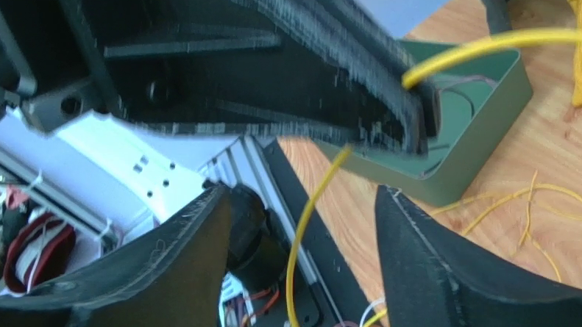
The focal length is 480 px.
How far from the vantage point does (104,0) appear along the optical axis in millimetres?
115

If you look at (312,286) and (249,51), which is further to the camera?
(312,286)

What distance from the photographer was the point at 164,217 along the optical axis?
0.462 m

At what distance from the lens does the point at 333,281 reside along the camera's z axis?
51.9 cm

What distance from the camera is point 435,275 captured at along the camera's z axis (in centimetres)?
7.9

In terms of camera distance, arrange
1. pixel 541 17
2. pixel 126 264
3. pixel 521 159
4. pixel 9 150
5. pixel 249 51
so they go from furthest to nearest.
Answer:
pixel 9 150 > pixel 541 17 > pixel 521 159 > pixel 249 51 > pixel 126 264

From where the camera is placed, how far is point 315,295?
20.53 inches

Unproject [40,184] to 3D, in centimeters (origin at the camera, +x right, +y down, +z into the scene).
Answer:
(-38.5, 3.1, 73.5)

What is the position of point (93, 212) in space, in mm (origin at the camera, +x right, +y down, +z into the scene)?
(-332, 82, 807)

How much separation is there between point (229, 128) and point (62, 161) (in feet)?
2.345

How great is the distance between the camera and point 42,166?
0.743 meters

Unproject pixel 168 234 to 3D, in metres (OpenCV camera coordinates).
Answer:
(-0.027, 0.015, 0.105)

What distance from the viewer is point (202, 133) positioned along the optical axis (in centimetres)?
12.7

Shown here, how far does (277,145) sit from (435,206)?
1.036 ft

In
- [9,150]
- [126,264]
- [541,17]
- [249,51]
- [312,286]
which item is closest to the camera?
[126,264]

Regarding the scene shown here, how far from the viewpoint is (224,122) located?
124mm

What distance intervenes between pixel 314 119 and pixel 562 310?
0.246 feet

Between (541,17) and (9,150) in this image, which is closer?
(541,17)

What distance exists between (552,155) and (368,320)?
9.52 inches

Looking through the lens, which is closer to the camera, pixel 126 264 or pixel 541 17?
pixel 126 264

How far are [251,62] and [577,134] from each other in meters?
0.450

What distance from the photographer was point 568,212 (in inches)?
16.31

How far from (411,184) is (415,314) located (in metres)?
0.407
